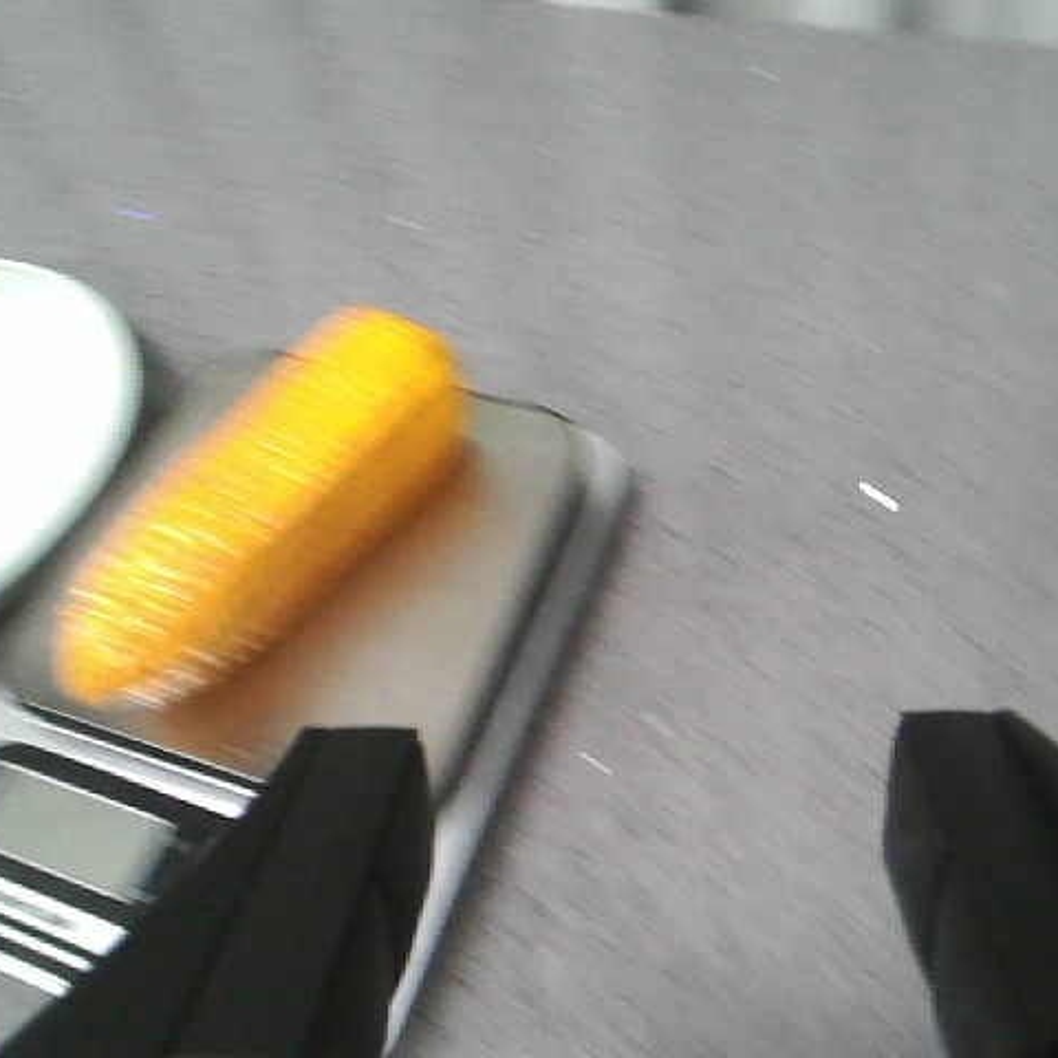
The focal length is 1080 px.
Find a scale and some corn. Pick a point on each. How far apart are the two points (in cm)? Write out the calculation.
Scale: pixel (486, 596), depth ≈ 30.9 cm
Corn: pixel (265, 508), depth ≈ 28.7 cm
Gap across the image ≈ 6.0 cm
Depth gap = 30.9 − 28.7 = 2.2 cm
Straight-line distance = √(gap across the image² + depth gap²) = √(6.0² + 2.2²) = 6.4 cm
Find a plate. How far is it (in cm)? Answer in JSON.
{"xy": [12, 419], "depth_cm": 40.8}
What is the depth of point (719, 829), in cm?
29.9
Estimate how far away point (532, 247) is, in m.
0.472
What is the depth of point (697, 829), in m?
0.299
